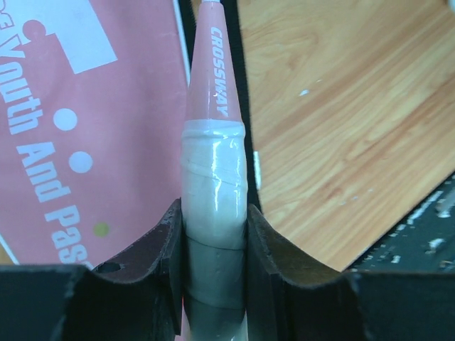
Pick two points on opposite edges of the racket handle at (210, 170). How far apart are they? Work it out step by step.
Real span ~ 2.5 cm
Edge pixels: (181, 171), (246, 170)
Apparent span = sqrt((246 - 181)**2 + (171 - 170)**2) = 65 px
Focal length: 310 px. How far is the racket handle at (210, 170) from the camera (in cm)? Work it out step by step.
Depth = focal length * real span / apparent span = 310 * 2.5 / 65 = 11.9 cm
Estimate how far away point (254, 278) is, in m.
0.089
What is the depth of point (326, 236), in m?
0.245
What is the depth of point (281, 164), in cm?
23.1
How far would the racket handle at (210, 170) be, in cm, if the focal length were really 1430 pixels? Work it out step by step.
Depth = focal length * real span / apparent span = 1430 * 2.5 / 65 = 55.0 cm
